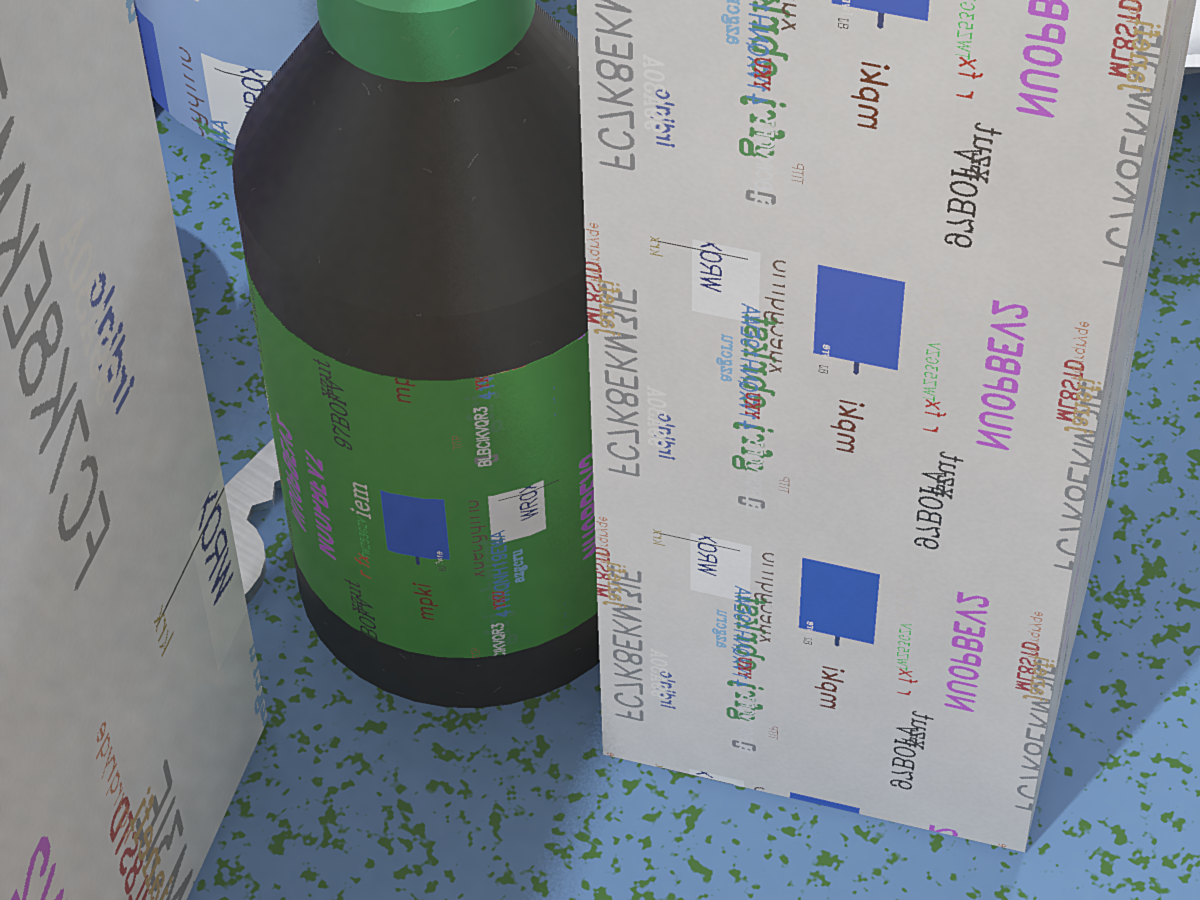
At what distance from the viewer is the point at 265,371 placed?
48.9 cm

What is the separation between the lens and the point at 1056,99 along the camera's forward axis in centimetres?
37.6

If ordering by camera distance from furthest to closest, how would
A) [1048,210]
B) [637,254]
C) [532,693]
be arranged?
[532,693] > [637,254] > [1048,210]

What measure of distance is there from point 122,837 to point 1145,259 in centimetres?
17.3

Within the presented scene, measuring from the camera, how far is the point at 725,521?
1.510ft

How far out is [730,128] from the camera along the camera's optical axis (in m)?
0.40

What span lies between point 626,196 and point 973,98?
0.171 ft

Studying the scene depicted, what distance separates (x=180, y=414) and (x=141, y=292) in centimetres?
3.1

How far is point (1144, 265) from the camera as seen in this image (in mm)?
477

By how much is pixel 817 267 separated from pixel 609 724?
0.408 ft

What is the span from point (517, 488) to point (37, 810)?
92mm

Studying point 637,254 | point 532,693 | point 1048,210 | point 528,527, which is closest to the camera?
point 1048,210

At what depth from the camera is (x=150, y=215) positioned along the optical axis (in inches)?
16.49

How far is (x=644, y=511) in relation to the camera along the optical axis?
0.46 m

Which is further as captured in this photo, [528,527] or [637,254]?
[528,527]

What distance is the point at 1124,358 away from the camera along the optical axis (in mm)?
476

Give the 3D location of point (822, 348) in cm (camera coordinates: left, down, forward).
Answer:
(-2.9, -1.3, 42.4)

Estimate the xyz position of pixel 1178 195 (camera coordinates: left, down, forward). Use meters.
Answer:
(-0.107, -0.047, 0.592)

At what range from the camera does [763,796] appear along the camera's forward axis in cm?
51.6

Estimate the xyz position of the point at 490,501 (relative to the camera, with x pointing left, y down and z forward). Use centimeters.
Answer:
(1.6, 0.8, 48.2)

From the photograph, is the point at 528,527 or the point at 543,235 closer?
the point at 543,235

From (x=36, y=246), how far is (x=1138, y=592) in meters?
0.23

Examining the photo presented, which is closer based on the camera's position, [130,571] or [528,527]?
[130,571]
